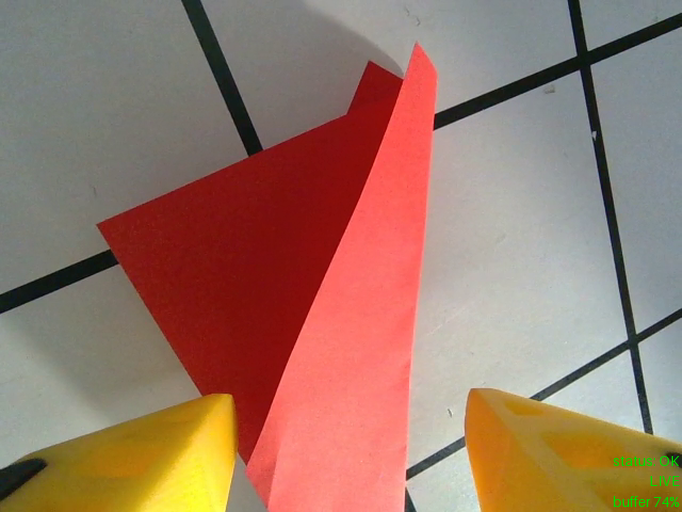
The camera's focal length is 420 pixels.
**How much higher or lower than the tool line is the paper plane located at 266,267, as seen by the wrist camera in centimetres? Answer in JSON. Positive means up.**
{"up_cm": 2.4}

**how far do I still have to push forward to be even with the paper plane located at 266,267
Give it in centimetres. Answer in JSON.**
{"result_cm": 2.4}

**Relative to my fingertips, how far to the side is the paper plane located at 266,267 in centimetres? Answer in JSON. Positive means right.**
{"right_cm": -2.0}

